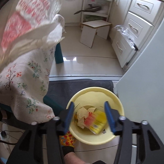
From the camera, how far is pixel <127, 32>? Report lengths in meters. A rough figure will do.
approximately 0.45 m

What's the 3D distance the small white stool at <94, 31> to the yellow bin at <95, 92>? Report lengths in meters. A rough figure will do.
approximately 0.61 m

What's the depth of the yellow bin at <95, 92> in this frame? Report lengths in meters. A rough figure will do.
approximately 0.31 m

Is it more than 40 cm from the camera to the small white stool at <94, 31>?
yes

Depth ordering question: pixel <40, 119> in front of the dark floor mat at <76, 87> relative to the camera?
yes

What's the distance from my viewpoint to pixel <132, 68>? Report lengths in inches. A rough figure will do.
approximately 12 in

